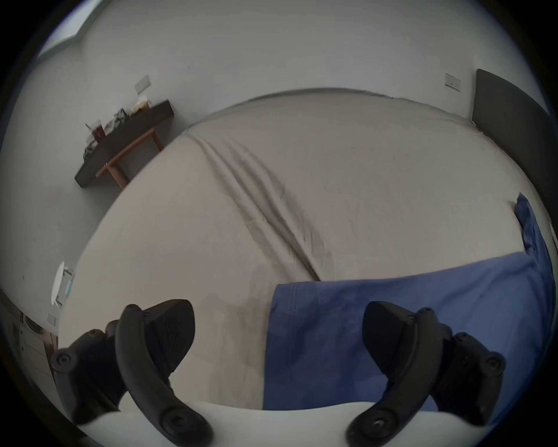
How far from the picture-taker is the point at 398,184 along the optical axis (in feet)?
0.598

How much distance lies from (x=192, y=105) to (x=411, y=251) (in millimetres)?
1338

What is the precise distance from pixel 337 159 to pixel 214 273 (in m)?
0.234

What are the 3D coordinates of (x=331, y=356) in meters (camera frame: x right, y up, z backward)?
(0.036, -0.090, -0.087)

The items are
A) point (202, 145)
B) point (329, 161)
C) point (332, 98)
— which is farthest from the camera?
point (332, 98)

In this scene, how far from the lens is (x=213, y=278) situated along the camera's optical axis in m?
0.148

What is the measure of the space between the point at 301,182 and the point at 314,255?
0.110 metres

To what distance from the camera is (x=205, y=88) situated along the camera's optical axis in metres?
0.761

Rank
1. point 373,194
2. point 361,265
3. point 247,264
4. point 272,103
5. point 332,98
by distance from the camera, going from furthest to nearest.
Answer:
1. point 272,103
2. point 332,98
3. point 373,194
4. point 247,264
5. point 361,265

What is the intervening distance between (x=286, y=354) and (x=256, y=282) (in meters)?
0.066

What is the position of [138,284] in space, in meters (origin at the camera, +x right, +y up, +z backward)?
(-0.186, -0.079, -0.157)

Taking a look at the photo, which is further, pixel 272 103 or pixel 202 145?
pixel 272 103

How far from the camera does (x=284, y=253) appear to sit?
150 mm

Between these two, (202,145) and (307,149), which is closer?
(307,149)

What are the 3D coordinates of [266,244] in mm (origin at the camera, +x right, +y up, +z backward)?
(-13, -20, -161)

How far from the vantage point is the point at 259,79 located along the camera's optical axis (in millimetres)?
730

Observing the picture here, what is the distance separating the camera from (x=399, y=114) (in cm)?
39.2

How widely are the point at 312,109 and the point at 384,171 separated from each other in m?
0.419

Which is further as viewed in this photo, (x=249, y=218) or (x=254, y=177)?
(x=254, y=177)

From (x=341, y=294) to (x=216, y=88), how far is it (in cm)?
121.5

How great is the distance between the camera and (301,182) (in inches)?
8.39

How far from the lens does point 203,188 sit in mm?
256

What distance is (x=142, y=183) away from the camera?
1.252 ft
